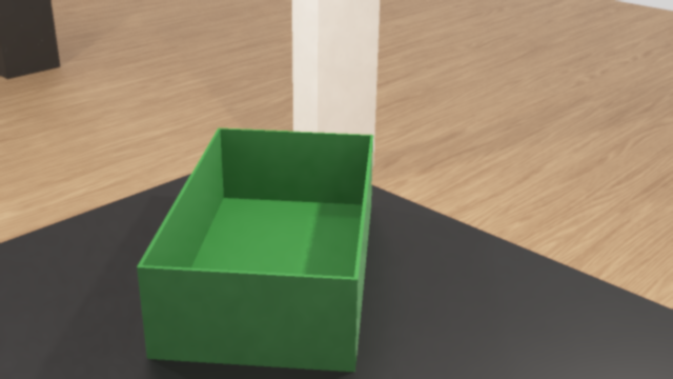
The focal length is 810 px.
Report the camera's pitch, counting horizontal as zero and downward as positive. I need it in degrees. 26°.
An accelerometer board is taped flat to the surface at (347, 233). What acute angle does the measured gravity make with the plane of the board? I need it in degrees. 90°.
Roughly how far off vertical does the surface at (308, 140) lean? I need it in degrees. 0°.
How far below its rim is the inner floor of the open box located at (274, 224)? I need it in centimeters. 10.3 cm.
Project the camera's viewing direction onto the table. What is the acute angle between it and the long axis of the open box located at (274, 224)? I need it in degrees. 4°.
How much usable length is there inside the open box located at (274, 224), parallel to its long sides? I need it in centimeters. 34.9 cm.
